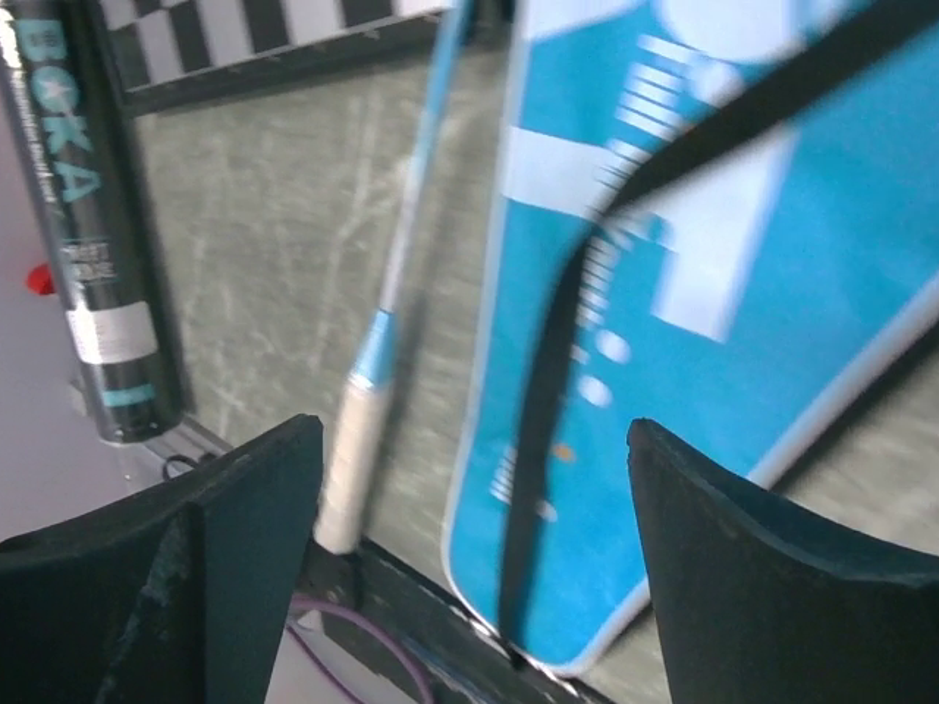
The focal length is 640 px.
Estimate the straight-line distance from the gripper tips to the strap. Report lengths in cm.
13.5 centimetres
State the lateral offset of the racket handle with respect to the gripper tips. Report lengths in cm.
6.6 centimetres to the left
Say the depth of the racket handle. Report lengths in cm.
34.8 centimetres
